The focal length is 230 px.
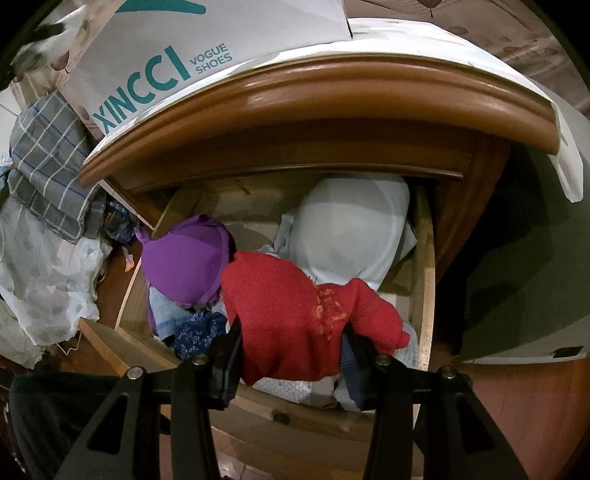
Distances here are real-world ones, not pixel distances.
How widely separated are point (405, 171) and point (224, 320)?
0.23 meters

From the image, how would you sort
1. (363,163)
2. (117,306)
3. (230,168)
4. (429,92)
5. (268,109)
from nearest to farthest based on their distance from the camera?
(429,92)
(268,109)
(363,163)
(230,168)
(117,306)

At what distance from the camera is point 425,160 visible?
0.12 m

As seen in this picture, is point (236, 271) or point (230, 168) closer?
point (236, 271)

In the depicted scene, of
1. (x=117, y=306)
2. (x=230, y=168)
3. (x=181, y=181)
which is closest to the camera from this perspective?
(x=230, y=168)

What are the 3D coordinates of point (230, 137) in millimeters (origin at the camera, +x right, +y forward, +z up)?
(-44, 144, 84)

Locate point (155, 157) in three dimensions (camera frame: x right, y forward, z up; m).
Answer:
(-0.134, 0.179, 0.095)

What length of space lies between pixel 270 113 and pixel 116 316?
97.4 cm

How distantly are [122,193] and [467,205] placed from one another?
1.331 ft

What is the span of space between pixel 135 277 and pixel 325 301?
11.39 inches

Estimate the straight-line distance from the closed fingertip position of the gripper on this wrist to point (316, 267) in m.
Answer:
0.10

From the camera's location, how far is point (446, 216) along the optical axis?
16.6 centimetres

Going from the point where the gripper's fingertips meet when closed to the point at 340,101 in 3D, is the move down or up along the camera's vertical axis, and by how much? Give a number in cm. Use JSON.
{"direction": "up", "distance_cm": 10.0}

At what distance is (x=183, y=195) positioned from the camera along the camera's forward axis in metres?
0.34

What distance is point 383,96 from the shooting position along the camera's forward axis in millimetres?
70

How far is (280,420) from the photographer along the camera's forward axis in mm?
141

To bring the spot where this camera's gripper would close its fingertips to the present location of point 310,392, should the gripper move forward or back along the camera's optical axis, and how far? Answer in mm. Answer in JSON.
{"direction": "forward", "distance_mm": 46}

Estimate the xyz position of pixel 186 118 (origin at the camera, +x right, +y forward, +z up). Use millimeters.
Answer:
(-62, 105, 80)

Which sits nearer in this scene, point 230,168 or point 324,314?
point 324,314

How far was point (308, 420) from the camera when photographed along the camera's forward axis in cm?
13.8

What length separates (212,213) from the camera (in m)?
0.38

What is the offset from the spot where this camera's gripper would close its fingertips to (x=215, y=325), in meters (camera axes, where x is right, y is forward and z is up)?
(-0.087, 0.108, -0.043)

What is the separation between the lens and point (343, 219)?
21.1 cm

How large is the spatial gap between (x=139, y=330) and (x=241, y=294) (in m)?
0.28

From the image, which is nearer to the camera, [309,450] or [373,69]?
[373,69]

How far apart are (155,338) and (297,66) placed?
368 mm

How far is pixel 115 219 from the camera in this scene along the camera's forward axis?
0.76m
